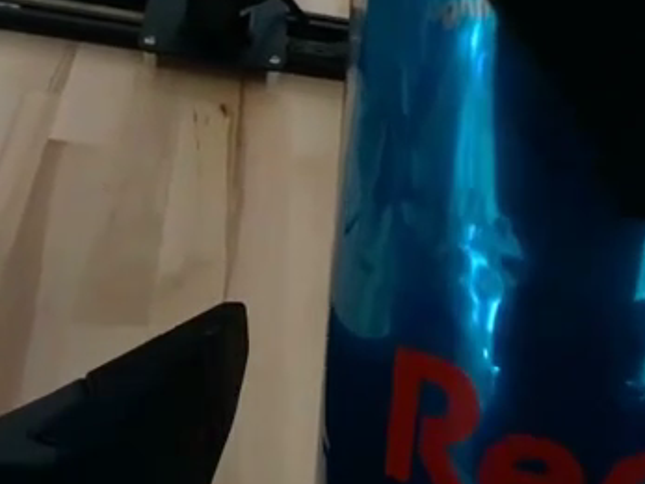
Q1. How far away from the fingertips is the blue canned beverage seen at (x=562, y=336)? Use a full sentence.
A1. The separation between the fingertips and the blue canned beverage seen at (x=562, y=336) measures 5.9 centimeters.

